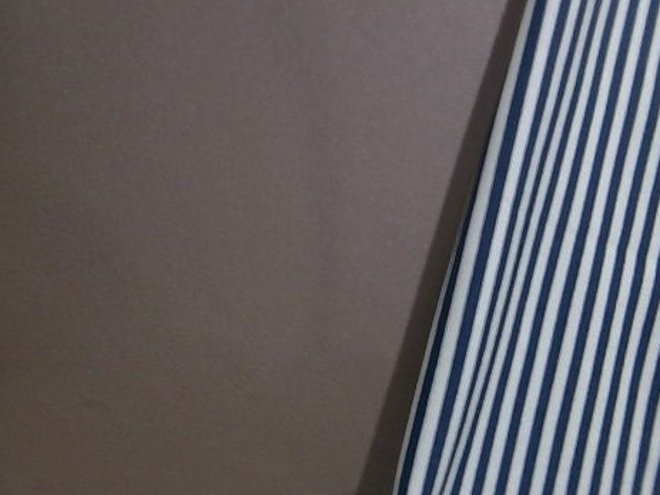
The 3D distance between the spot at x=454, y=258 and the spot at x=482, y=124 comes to 0.04 metres.
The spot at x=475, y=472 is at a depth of 0.17 metres.
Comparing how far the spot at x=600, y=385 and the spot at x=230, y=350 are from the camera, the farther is the spot at x=600, y=385.
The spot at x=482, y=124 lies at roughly 0.18 metres from the camera.
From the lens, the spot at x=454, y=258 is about 0.17 metres away.
